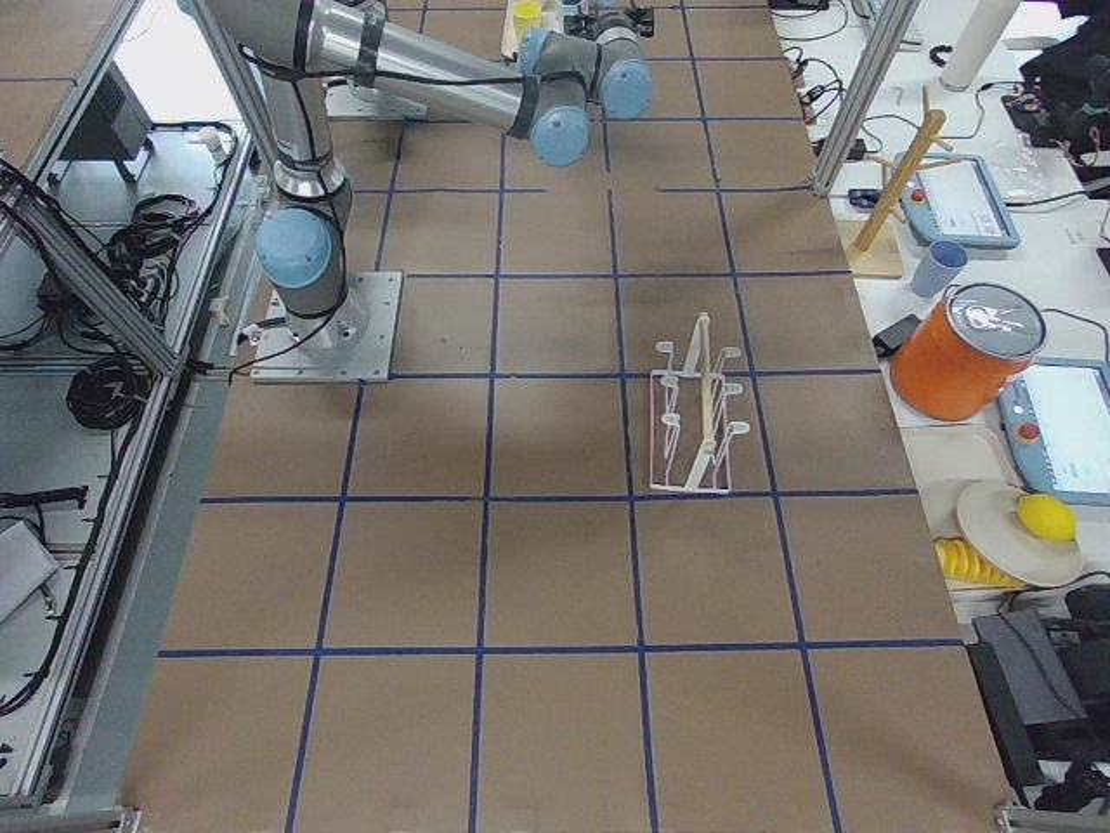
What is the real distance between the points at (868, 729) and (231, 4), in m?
1.203
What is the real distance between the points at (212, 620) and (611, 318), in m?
0.845
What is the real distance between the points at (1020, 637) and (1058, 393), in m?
0.521
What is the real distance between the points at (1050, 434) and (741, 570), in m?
0.659
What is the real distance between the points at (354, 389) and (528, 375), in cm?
31.7
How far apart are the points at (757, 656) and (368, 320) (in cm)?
88.0
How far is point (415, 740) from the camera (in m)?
0.888
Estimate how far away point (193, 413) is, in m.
2.062
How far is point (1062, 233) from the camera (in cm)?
145.0
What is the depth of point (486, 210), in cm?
139.1
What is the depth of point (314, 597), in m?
0.981
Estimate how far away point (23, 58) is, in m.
1.619
